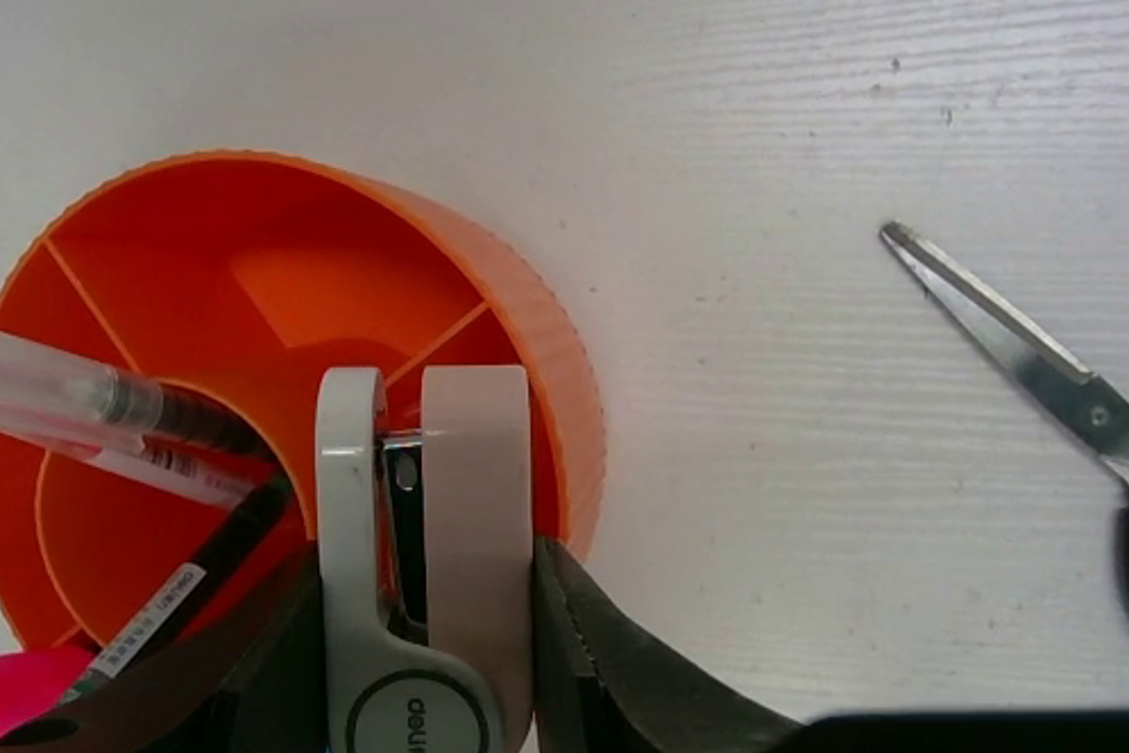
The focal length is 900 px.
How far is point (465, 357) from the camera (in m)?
0.179
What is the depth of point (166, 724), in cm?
7.5
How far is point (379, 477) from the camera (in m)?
0.132
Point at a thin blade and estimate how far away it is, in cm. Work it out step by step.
Location: (1084, 402)
Opposite edges: (1013, 380), (1049, 339)
Size in the image = sqrt((1049 - 1013)^2 + (380 - 339)^2) = 55 px
True size ≈ 1.4 cm
Depth = focal length * true size / size in the image = 900 * 1.4 / 55 = 22.9 cm
